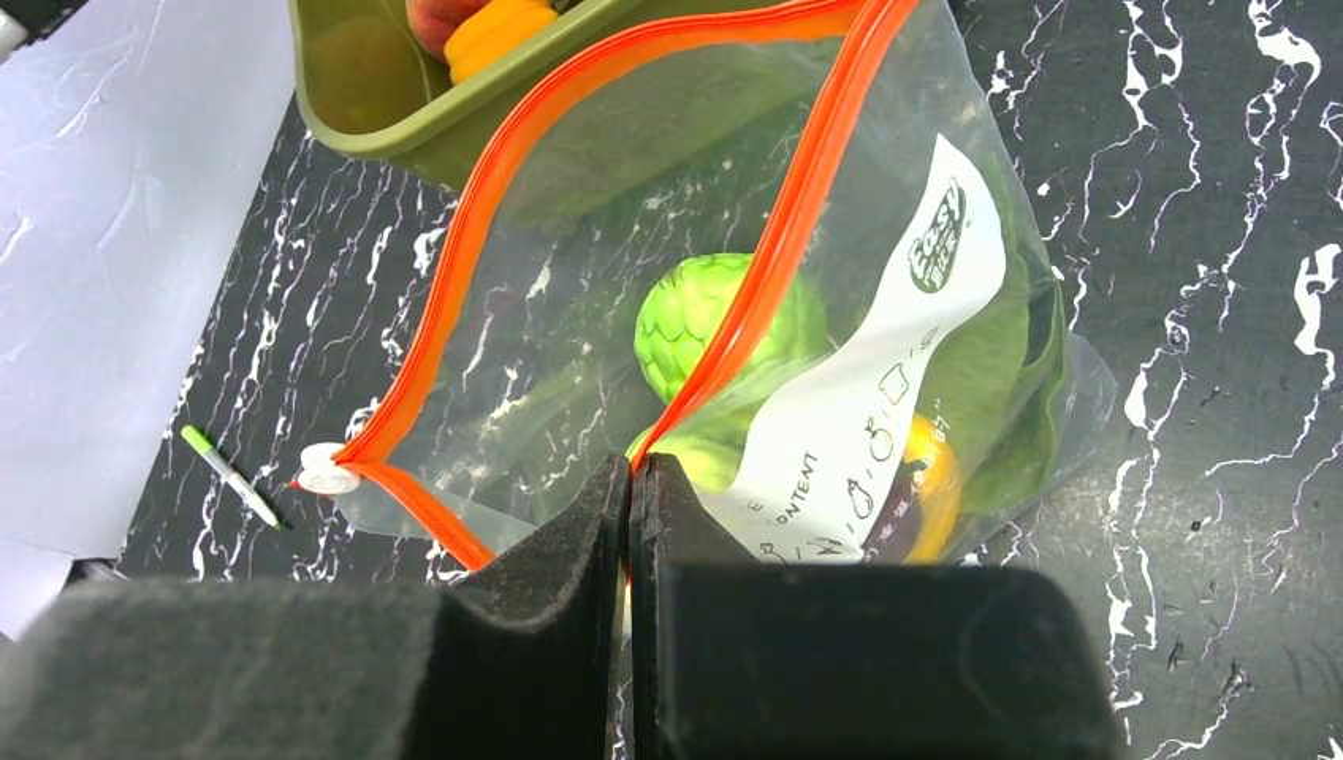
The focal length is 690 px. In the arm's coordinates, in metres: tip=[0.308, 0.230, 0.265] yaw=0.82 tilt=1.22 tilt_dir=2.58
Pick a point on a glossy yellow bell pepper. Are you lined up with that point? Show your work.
Glossy yellow bell pepper: pixel (501, 32)
Where the gripper would land if lowered straight down: (859, 539)
Offset right in the picture: about -0.180 m
Offset up in the picture: about 0.327 m
Picture right, in the arm's axes = (cos(yaw), sin(yaw)) = (cos(0.82), sin(0.82)) = (0.682, 0.731)
Picture up, in the arm's axes = (-sin(yaw), cos(yaw)) = (-0.731, 0.682)
Move = offset right * picture right + offset up * picture up = -0.180 * (0.682, 0.731) + 0.327 * (-0.731, 0.682) = (-0.362, 0.091) m
New position = tip + move = (0.308, 0.230) + (-0.362, 0.091) = (-0.054, 0.321) m
Distance to move = sqrt((-0.362)^2 + 0.091^2) = 0.373 m
Lined up (within 0.02 m)? 0.373 >= 0.02, so no
